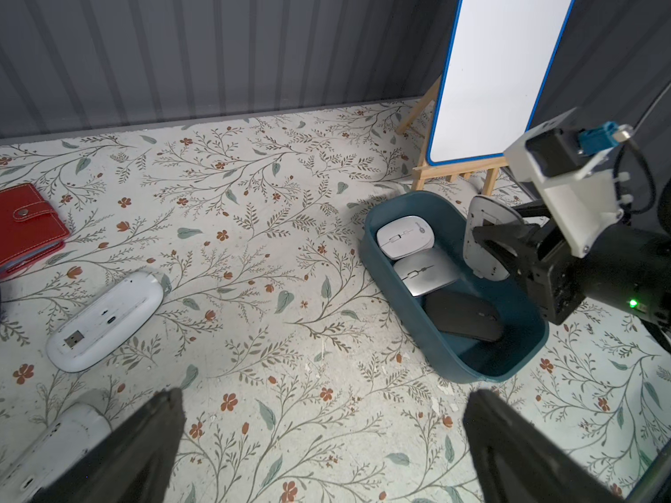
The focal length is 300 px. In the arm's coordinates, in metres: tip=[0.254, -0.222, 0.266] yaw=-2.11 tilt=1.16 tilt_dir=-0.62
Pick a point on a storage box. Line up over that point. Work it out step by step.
Storage box: at (526, 327)
Going straight down, the gripper lands at: (272, 464)
Gap right in the picture ≈ 0.309 m
Gap up in the picture ≈ 0.134 m
Picture right, in the arm's axes = (cos(yaw), sin(yaw)) = (cos(-2.11), sin(-2.11)) = (-0.513, -0.858)
Picture up, in the arm's axes = (-sin(yaw), cos(yaw)) = (0.858, -0.513)
Move = gap right · picture right + gap up · picture up = 0.309 · (-0.513, -0.858) + 0.134 · (0.858, -0.513) = (-0.044, -0.334) m
New position = tip + move = (0.254, -0.222) + (-0.044, -0.334) = (0.210, -0.556) m
Length of the move = √((-0.044)² + (-0.334)²) = 0.337 m
Lined up before moving (within 0.02 m)? 0.337 ≥ 0.02, so no
